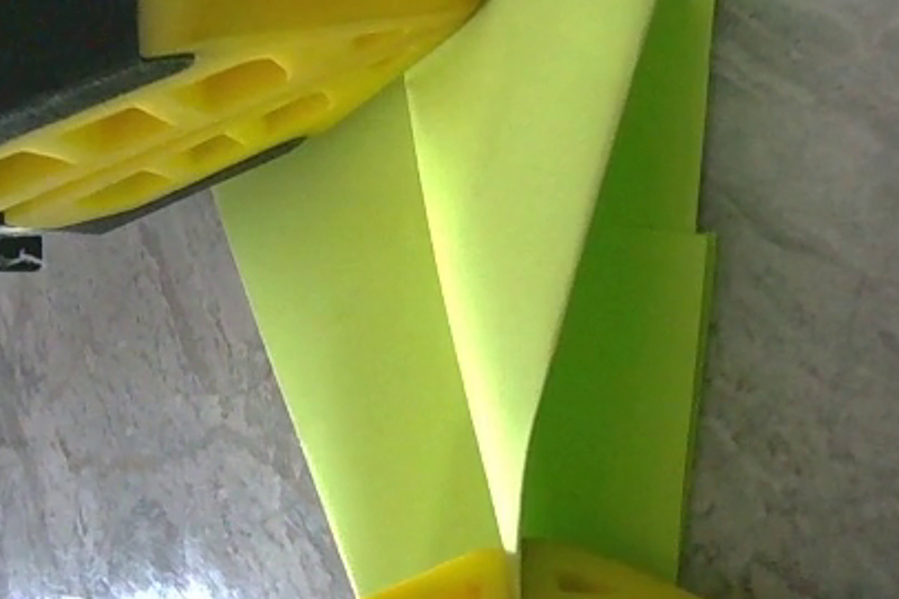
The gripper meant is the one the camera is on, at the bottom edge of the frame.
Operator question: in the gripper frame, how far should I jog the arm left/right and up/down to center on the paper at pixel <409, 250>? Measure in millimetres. left: 14 mm; up: 24 mm
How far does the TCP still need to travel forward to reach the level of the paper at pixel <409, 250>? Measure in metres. 0.036 m
